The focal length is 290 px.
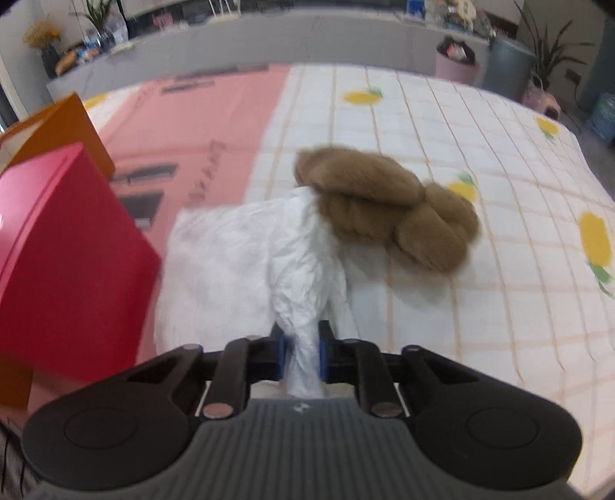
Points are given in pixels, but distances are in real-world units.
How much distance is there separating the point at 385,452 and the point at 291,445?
0.74 inches

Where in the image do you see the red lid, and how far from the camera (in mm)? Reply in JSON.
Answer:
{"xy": [65, 246], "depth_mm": 109}

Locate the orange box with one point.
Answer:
[65, 127]

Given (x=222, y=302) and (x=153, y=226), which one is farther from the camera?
(x=153, y=226)

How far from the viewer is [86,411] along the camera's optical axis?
47mm

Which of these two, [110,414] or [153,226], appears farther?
[153,226]

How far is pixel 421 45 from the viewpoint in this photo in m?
1.08

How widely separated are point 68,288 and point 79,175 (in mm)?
59

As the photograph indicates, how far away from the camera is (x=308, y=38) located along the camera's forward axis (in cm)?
116.4

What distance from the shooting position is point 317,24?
1087 millimetres

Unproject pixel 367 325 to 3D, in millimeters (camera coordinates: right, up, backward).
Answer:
(40, -42, -174)

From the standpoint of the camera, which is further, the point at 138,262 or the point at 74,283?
the point at 138,262

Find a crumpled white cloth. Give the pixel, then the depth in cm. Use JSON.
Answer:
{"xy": [246, 262], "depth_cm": 16.7}

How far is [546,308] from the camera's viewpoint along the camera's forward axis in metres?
0.17

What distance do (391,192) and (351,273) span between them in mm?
66

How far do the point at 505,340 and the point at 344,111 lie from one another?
28.4 centimetres

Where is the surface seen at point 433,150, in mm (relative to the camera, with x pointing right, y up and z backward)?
(134, 111, -260)

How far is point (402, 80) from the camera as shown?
350 mm

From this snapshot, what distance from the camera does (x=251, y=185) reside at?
0.24 metres

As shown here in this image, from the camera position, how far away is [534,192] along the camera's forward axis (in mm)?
230
